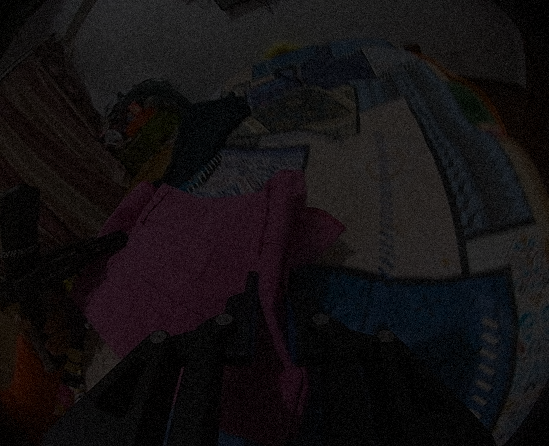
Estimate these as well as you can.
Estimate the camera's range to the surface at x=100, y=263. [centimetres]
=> 18.2 cm
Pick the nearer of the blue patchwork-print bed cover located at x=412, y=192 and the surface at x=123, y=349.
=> The surface at x=123, y=349
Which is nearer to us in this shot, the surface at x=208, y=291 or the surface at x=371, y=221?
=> The surface at x=208, y=291
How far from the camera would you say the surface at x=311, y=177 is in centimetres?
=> 25.8 cm
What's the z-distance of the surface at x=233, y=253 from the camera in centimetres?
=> 14.5 cm
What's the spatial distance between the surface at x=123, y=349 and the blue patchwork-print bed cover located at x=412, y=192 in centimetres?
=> 28.0 cm
